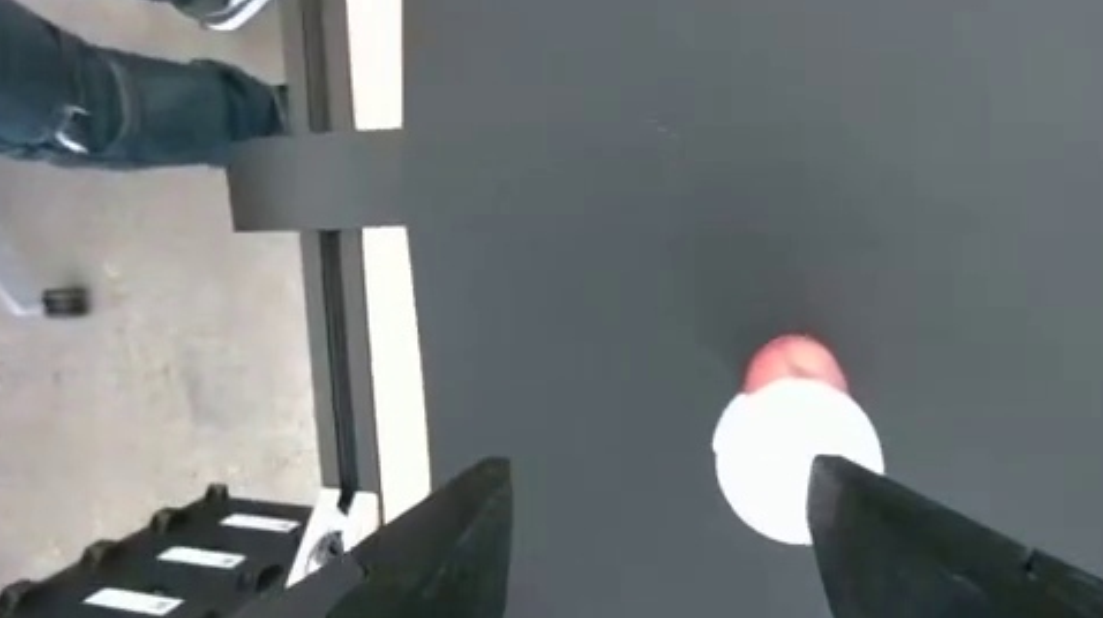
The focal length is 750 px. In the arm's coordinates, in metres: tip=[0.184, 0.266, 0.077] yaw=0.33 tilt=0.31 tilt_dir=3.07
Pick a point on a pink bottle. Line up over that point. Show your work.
Pink bottle: pixel (792, 450)
Where the gripper would land: (723, 355)
Offset right in the image ≈ 0.018 m
Offset up in the image ≈ -0.001 m
Image right, in the arm's axes = (cos(yaw), sin(yaw)) = (cos(0.33), sin(0.33)) = (0.946, 0.324)
Image up, in the arm's axes = (-sin(yaw), cos(yaw)) = (-0.324, 0.946)
Move = offset right * image right + offset up * image up = 0.018 * (0.946, 0.324) + (-0.001) * (-0.324, 0.946) = (0.017, 0.005) m
Target = tip + move = (0.184, 0.266) + (0.017, 0.005) = (0.201, 0.271) m
Length of the move = sqrt(0.017^2 + 0.005^2) = 0.018 m
Lined up before the move (within 0.02 m)? 0.018 < 0.02, so yes
